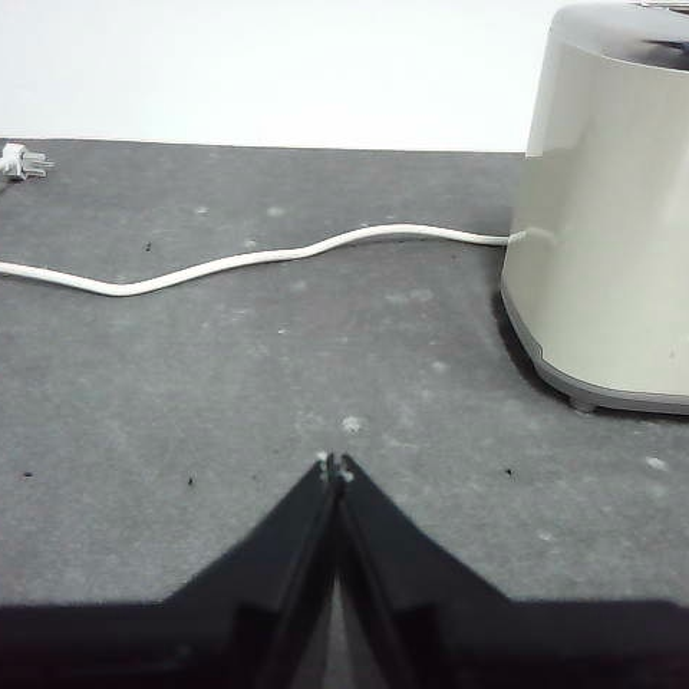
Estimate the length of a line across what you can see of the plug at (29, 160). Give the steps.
Actual span: about 4.4 cm
Opposite edges: (5, 160), (50, 160)
Span in the image = 50 - 5 = 45 px
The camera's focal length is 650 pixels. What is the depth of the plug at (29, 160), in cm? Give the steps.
Distance from the camera = focal length * actual span / span in the image = 650 * 4.4 / 45 = 63.6 cm
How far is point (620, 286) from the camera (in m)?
0.296
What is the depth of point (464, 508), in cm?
28.3
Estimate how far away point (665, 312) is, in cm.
29.5
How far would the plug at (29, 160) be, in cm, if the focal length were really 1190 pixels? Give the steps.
Distance from the camera = focal length * actual span / span in the image = 1190 * 4.4 / 45 = 116.4 cm
